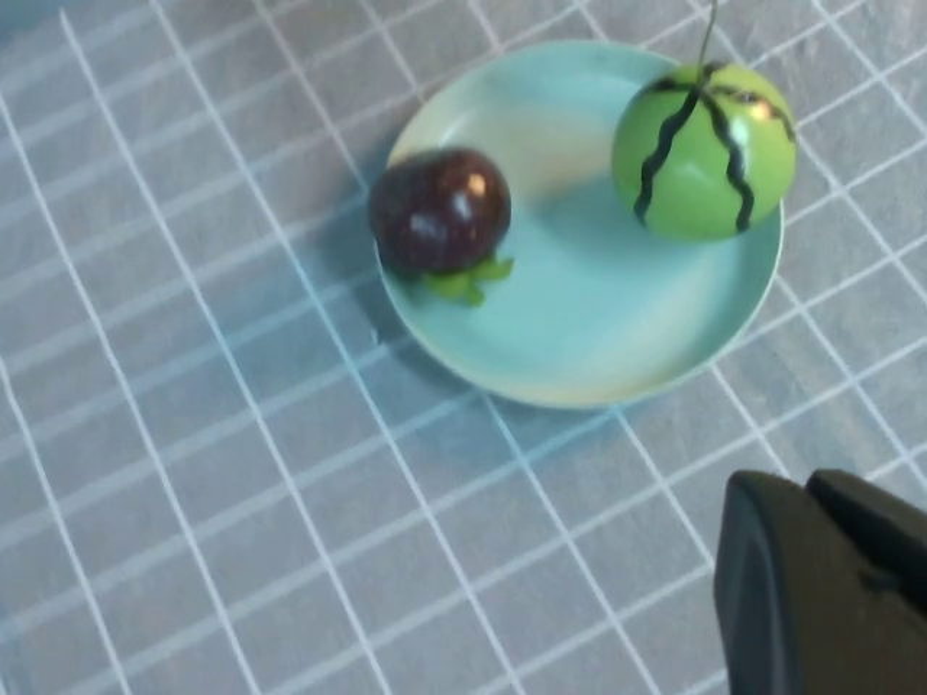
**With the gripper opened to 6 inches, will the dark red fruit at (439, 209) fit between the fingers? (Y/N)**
Y

